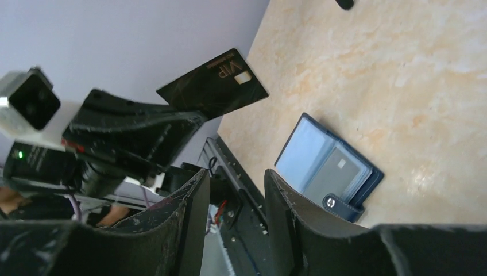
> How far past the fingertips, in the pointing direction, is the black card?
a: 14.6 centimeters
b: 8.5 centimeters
b
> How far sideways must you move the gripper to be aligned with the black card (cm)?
1.5 centimeters left
